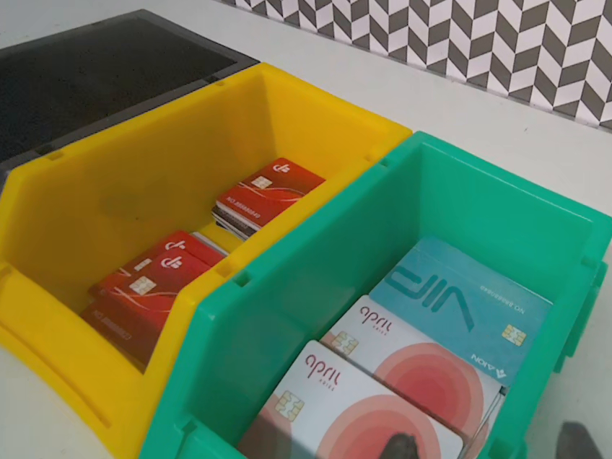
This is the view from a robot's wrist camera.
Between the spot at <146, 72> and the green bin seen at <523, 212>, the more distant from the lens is the spot at <146, 72>.
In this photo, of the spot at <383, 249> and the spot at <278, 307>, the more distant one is the spot at <383, 249>.
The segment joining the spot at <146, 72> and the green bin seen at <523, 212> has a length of 12 inches.
